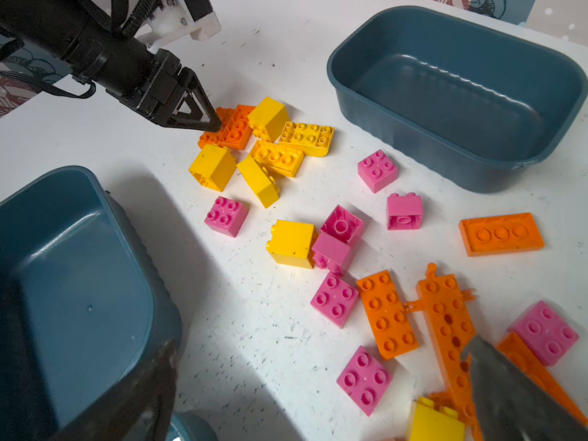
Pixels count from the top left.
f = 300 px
If an editor dragged the two together until they overlapped, respecting occlusion by depth, which of the pink square lego at (x=365, y=380) or the square yellow brick at (x=214, y=166) would stay fully visible?
(A) the pink square lego (B) the square yellow brick
Answer: A
Assuming the pink square lego at (x=365, y=380) and the square yellow brick at (x=214, y=166) were identical in real size, which would cover fewer pixels, the pink square lego at (x=365, y=380) or the square yellow brick at (x=214, y=166)?
(A) the pink square lego (B) the square yellow brick
Answer: B
If I flick the orange brick at (x=498, y=234) sideways toward whichever left-or-right border of the image is farthest, does it go left or right?
(A) left (B) right
Answer: A
If a laser pointer held at the orange brick at (x=498, y=234) put its dot on the pink brick at (x=336, y=298), in which direction across the image was it shining, right or left?
(A) left (B) right
Answer: A
If a box is put right beside the square yellow brick at (x=214, y=166) on its right-hand side in the picture, is it horizontally closer to the pink square lego at (x=365, y=380) than the square yellow brick at (x=214, y=166) is?
(A) yes (B) no
Answer: A
If columns are counted from the image's left edge, is the square yellow brick at (x=214, y=166)'s column number minus the pink square lego at (x=365, y=380)'s negative or positive?
(A) negative (B) positive
Answer: A
